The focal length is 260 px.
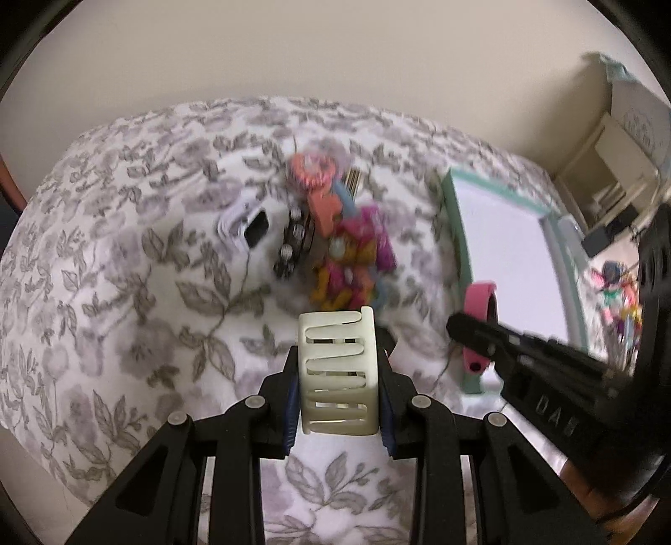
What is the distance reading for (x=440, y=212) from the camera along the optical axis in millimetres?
308

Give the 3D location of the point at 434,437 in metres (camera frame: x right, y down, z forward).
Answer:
(0.029, 0.043, 0.061)

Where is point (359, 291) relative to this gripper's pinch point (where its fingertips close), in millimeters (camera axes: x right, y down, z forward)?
(21, -32, 80)

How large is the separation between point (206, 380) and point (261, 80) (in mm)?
519

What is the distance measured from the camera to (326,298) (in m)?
0.206

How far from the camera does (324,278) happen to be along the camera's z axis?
0.684 feet

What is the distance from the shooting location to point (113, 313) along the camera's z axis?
0.199 metres

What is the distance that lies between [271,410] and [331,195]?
21.4 centimetres

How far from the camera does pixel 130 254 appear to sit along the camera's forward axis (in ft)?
0.747

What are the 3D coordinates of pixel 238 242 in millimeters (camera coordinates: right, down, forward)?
(-90, -43, 229)

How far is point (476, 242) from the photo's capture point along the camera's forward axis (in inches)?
11.48

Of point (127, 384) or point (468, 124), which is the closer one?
point (127, 384)

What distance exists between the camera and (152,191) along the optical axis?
268 mm

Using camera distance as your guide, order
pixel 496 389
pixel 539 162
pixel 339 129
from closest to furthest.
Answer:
1. pixel 496 389
2. pixel 339 129
3. pixel 539 162

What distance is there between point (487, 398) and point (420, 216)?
225 millimetres

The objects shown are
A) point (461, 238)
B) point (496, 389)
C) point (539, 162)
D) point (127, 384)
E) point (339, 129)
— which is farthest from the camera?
point (539, 162)

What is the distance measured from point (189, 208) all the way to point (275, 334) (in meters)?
0.186

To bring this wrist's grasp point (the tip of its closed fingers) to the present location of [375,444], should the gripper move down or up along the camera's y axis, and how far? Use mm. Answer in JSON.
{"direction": "down", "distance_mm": 98}

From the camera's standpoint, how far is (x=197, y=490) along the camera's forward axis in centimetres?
4.8

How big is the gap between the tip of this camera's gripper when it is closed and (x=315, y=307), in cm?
10.7

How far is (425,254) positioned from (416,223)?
4.3 centimetres

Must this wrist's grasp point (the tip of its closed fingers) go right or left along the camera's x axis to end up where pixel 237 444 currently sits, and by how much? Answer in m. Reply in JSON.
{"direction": "left", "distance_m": 0.026}

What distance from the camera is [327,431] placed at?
9.0 cm

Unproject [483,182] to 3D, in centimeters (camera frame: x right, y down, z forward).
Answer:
(22.4, -15.9, 31.6)

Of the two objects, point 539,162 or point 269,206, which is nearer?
point 269,206

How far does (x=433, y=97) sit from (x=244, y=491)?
1.943 feet

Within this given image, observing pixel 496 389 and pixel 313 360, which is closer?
pixel 313 360
